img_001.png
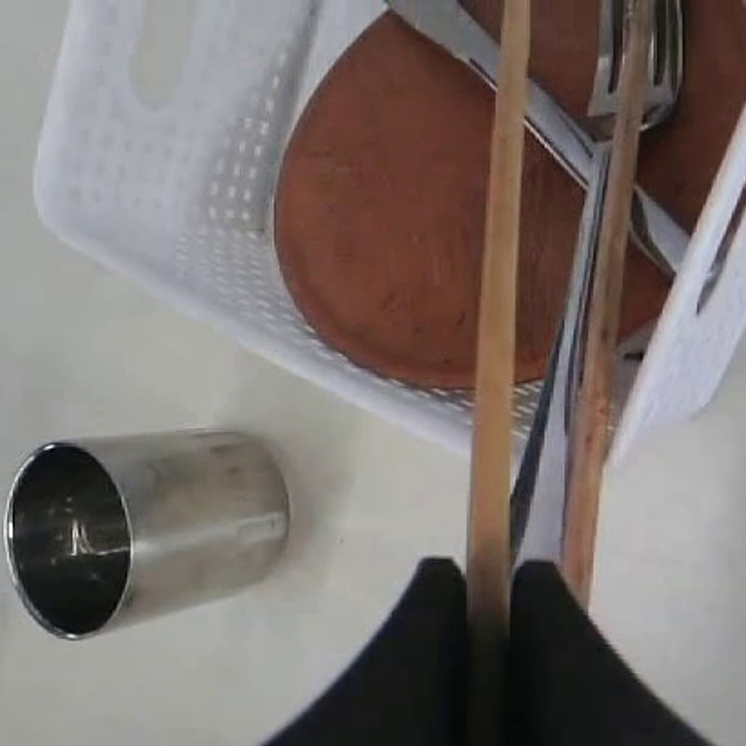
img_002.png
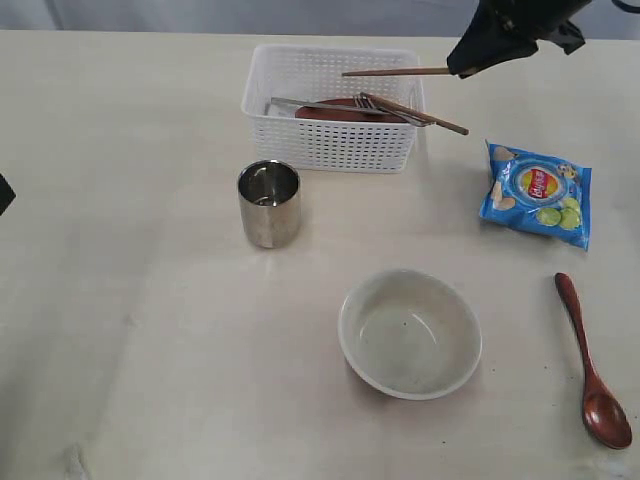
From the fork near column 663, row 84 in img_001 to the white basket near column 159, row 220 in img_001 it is 18 cm.
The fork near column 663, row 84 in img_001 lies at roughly 24 cm from the camera.
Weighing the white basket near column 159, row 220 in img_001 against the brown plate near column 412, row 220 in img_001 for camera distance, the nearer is the brown plate.
